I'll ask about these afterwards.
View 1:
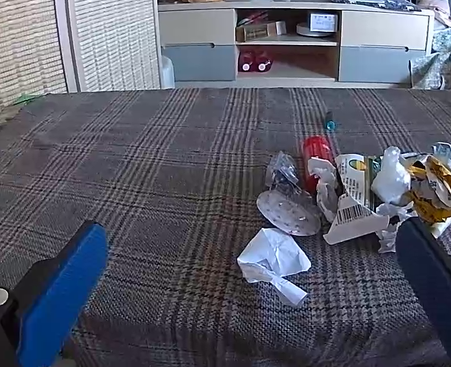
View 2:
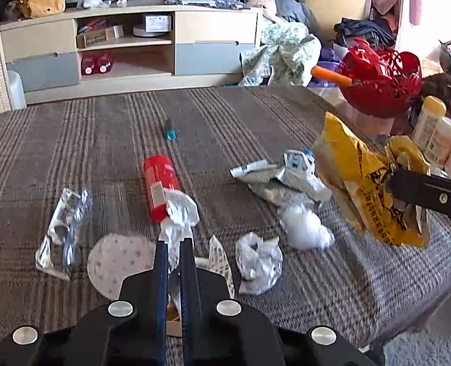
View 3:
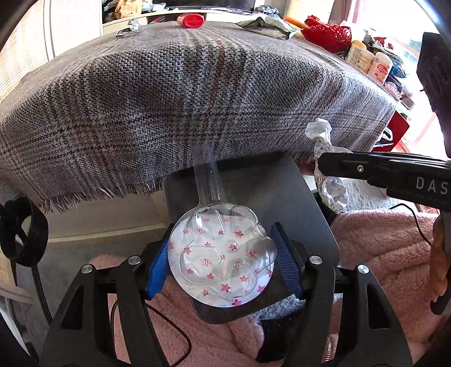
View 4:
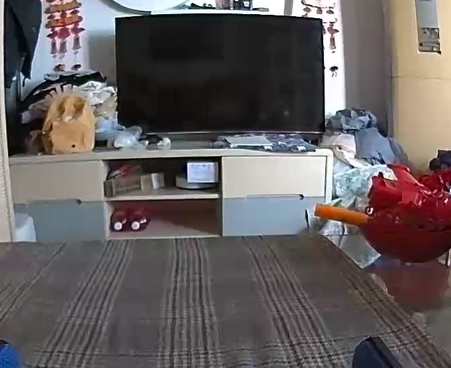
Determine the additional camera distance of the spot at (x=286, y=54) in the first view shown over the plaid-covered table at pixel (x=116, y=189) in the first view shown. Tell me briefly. Close to 133.7cm.
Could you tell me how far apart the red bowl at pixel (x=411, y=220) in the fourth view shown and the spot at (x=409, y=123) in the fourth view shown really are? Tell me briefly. Roughly 152.7cm.
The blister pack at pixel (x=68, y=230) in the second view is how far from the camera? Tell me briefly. Around 25.2cm.
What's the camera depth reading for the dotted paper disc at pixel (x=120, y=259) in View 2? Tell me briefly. Close to 24.8cm.
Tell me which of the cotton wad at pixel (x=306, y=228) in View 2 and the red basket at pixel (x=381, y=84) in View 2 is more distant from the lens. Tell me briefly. Probably the red basket.
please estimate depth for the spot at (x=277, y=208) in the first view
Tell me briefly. It's about 35.0cm away.
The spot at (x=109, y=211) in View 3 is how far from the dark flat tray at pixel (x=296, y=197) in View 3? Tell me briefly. Looks like 34.5cm.
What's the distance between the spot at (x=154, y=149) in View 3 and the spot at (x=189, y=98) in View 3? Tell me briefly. They're about 6.1cm apart.
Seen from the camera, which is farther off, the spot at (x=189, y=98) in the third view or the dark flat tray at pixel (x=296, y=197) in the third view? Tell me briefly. It's the dark flat tray at pixel (x=296, y=197) in the third view.
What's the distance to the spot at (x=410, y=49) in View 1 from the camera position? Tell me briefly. Approximately 146.6cm.
